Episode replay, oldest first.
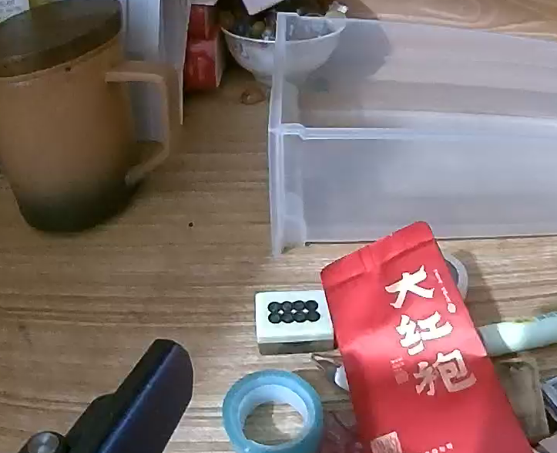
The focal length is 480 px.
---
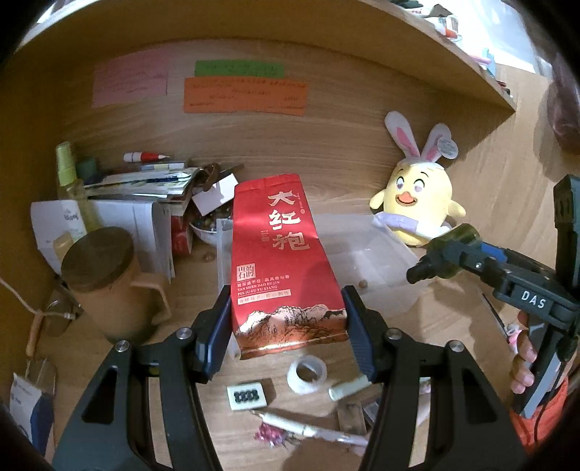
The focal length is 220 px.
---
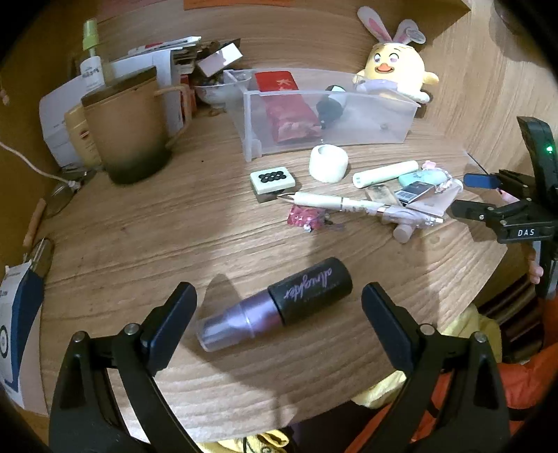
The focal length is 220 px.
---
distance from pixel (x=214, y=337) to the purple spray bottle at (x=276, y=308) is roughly thirty-six millimetres
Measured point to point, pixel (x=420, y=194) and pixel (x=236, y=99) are two hundred nineteen millimetres apart.
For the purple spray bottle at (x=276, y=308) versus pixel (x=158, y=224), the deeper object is pixel (x=158, y=224).
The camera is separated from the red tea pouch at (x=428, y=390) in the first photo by one hundred fifty-six millimetres.
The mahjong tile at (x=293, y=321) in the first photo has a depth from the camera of two hundred five millimetres.
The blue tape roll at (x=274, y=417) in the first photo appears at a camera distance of one hundred eighty-eight millimetres.
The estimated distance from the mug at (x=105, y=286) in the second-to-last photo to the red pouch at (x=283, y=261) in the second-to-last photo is one hundred fifty-seven millimetres.
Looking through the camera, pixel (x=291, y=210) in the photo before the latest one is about one hundred fifty millimetres away.
